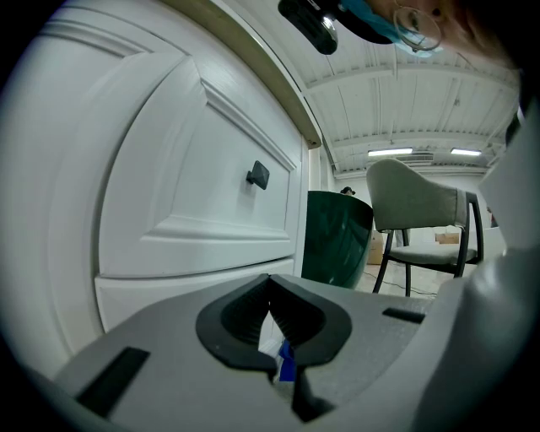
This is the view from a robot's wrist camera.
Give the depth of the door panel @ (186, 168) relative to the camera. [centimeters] 9.9 centimeters
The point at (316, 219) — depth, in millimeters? 623 millimeters
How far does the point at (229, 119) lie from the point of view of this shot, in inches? 5.2 inches
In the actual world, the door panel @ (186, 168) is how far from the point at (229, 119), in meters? 0.088 meters
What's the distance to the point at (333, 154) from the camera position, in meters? 3.290 meters
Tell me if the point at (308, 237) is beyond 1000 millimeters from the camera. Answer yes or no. no
